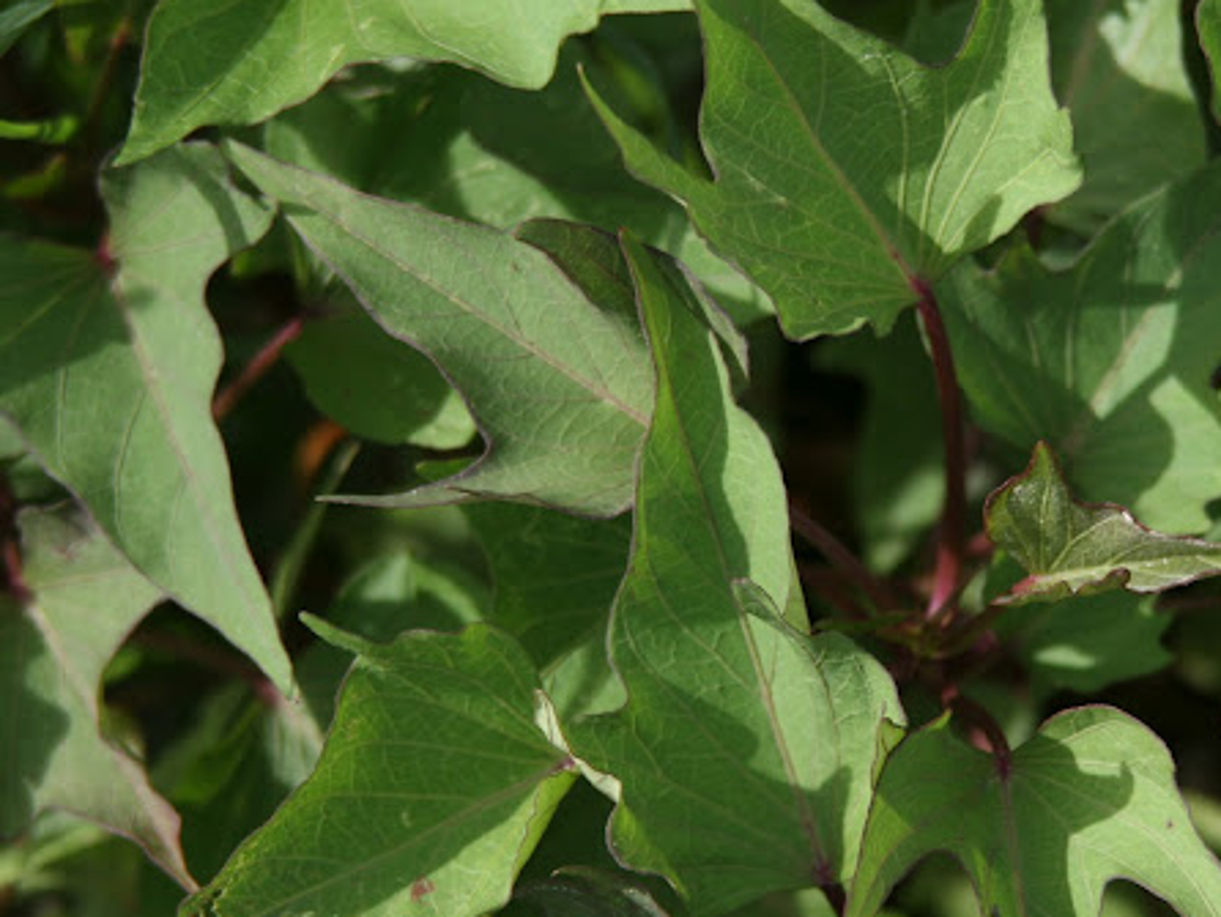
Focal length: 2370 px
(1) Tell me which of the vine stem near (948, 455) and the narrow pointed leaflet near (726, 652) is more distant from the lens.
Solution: The vine stem
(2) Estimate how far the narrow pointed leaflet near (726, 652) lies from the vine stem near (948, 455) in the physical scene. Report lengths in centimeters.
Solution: 6.8 centimeters
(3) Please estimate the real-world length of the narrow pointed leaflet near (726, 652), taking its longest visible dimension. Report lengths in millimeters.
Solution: 89 millimeters
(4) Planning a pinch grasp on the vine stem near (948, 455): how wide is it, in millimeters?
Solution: 4 millimeters
